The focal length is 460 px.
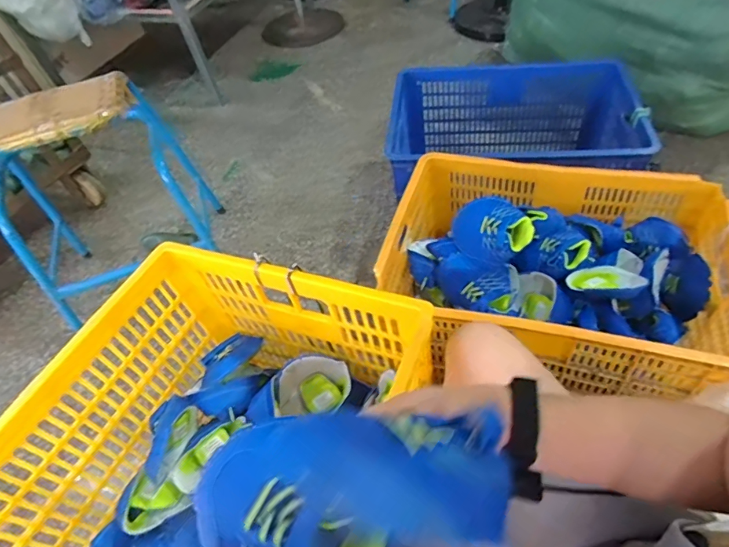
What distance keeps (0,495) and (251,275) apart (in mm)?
405

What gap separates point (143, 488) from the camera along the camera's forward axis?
78.2 cm

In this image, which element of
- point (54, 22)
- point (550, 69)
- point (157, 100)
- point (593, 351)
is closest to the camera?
point (593, 351)

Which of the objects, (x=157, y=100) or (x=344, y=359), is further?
(x=157, y=100)

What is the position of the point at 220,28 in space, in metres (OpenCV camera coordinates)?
(-0.726, -1.254, 2.420)

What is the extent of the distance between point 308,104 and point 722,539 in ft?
6.213

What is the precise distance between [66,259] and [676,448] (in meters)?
1.566

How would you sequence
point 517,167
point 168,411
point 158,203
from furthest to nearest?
1. point 158,203
2. point 517,167
3. point 168,411

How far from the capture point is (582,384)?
0.783 m

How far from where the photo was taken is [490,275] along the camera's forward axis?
82.9cm

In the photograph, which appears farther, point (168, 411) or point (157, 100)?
point (157, 100)

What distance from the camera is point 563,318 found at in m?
0.819

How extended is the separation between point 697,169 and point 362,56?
1449 mm

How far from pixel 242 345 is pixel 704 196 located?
927 millimetres

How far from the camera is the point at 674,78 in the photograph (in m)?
1.226

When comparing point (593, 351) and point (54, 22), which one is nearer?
point (593, 351)

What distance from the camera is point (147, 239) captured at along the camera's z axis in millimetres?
1369

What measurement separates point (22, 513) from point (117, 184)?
49.91 inches

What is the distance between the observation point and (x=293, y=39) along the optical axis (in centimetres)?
232.4

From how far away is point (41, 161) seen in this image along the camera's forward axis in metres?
1.386

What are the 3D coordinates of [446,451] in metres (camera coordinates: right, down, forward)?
(0.046, 0.099, 0.251)

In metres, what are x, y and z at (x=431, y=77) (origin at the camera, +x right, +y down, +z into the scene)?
(0.192, -0.552, 1.275)

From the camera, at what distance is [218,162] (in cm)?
170.4
